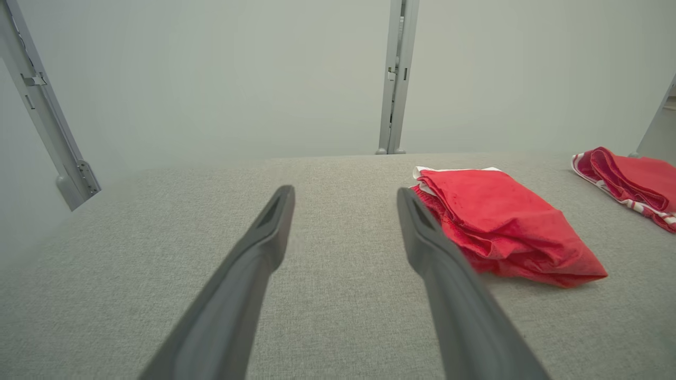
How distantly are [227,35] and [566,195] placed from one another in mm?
826

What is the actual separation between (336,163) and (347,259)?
0.232 m

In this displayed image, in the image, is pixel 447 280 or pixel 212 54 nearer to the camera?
pixel 447 280

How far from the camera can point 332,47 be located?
2.387ft

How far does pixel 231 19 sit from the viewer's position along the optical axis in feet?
2.193

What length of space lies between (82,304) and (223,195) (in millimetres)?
190

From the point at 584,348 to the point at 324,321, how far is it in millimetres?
216

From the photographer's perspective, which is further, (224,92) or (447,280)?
(224,92)

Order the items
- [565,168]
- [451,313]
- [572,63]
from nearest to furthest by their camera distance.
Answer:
1. [451,313]
2. [565,168]
3. [572,63]

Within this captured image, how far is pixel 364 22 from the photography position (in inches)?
27.71

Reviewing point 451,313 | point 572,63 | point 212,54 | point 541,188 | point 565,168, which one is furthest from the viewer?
point 572,63

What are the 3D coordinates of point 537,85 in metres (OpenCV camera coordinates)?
(0.657, -0.315, 0.825)

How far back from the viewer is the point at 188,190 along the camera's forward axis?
1.270ft

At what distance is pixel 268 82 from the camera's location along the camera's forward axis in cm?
75.6

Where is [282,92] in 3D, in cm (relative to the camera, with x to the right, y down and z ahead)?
(-16.5, -26.7, 77.3)

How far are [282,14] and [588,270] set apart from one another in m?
0.787

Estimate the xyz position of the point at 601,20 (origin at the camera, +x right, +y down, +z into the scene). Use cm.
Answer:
(81.2, -49.6, 73.9)

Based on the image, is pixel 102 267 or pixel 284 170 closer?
pixel 102 267

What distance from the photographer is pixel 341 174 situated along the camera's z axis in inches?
16.93

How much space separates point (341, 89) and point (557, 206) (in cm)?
61.3

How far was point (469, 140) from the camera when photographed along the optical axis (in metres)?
0.902

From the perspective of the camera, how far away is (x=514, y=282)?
24.4 cm

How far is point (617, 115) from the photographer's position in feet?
2.945
